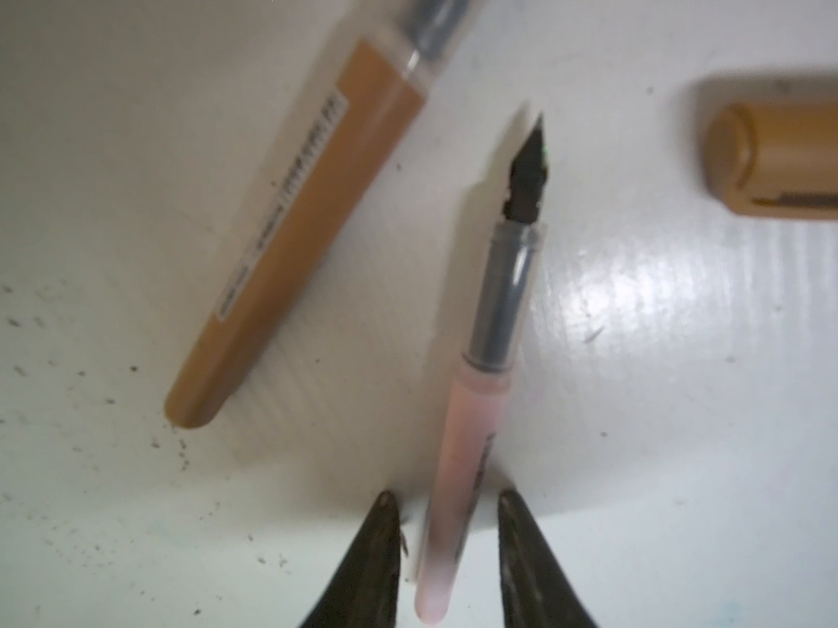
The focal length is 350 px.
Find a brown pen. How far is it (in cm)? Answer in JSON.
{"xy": [372, 105], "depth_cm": 5.1}
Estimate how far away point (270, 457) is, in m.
0.09
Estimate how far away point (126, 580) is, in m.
0.11
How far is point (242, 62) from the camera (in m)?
0.06
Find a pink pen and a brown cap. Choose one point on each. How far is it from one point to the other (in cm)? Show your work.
Pink pen: at (480, 384), depth ≈ 7.1 cm
Brown cap: at (794, 160), depth ≈ 5.2 cm
Difference across the image ≈ 5.7 cm
Depth difference = 7.1 - 5.2 = 1.9 cm
Distance = √(difference across the image² + depth difference²) = √(5.7² + 1.9²) = 6.0 cm
